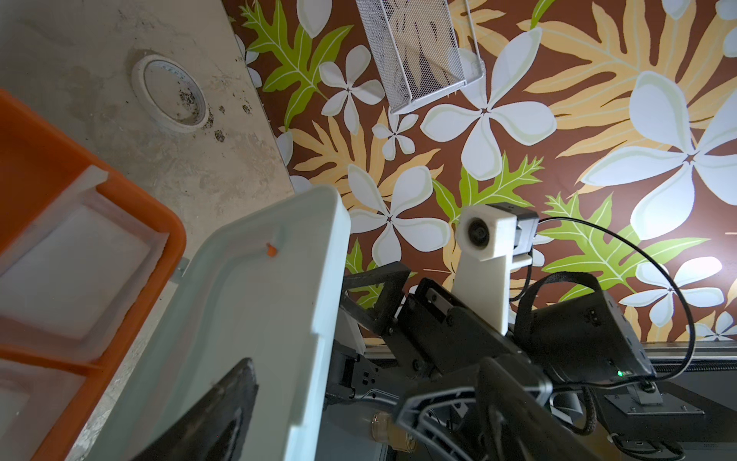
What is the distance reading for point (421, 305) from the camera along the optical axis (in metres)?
0.232

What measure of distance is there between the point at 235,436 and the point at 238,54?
0.602 metres

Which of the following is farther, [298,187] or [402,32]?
[298,187]

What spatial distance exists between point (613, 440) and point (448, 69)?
2.209 feet

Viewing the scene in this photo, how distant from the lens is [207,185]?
39.4cm

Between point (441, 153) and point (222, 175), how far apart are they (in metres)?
0.404

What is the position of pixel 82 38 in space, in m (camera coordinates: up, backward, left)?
(0.195, -0.284, 0.314)

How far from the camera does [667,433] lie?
0.441m

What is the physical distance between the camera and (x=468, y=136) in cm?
49.6

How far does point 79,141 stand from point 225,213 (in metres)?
0.176

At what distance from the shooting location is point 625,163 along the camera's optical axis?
0.436 m

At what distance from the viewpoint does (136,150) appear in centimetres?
31.4

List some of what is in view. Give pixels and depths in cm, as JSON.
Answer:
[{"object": "tape roll", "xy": [169, 93], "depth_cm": 36.4}]

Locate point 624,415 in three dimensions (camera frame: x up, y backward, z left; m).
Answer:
(-0.345, -0.505, -0.507)

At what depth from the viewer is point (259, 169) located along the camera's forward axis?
19.81 inches

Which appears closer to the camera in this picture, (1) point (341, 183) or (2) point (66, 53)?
(2) point (66, 53)

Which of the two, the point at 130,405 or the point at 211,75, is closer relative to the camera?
the point at 130,405

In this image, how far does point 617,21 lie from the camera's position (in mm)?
380
